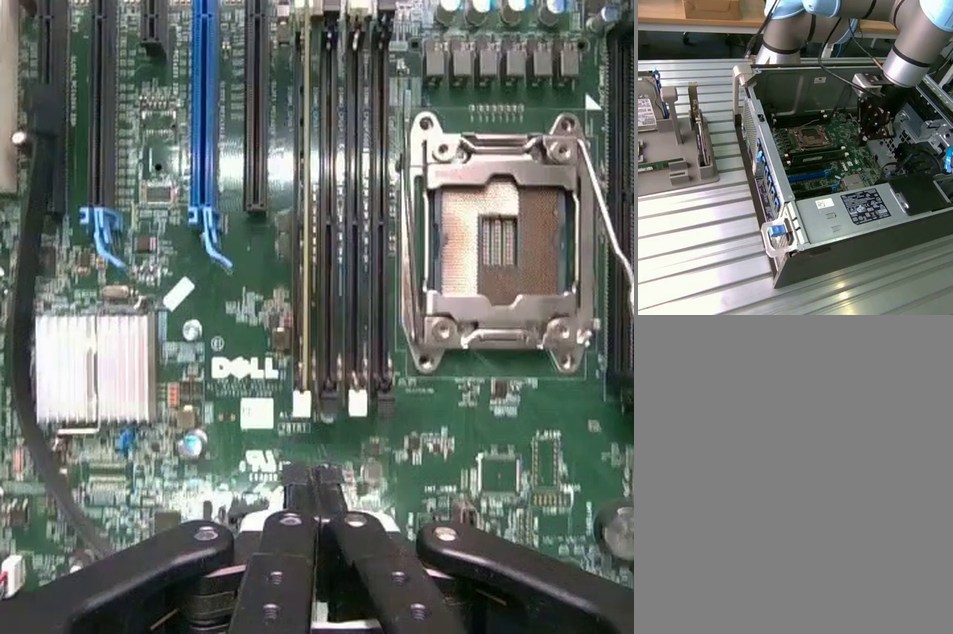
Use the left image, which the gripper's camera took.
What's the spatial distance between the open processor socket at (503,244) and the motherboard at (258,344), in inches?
4.1 in or so.
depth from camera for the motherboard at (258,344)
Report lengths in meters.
Around 0.206 m.
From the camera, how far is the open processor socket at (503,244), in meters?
About 0.209 m.
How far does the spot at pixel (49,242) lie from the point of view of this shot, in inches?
8.0 in or so.
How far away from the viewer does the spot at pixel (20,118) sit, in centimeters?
Roughly 20.0 cm.
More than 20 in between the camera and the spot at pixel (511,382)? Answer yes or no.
no
